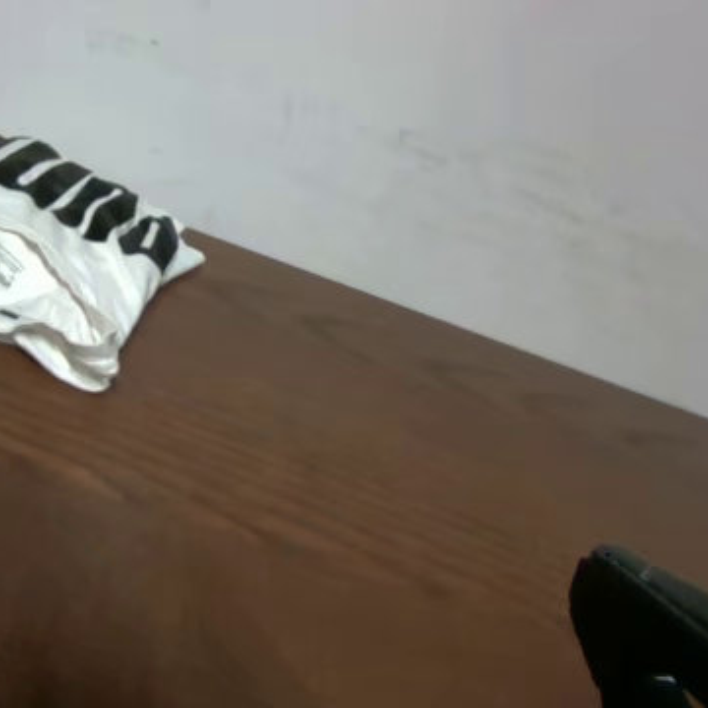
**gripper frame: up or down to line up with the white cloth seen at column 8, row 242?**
down

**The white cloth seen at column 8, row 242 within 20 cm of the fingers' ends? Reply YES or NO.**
NO

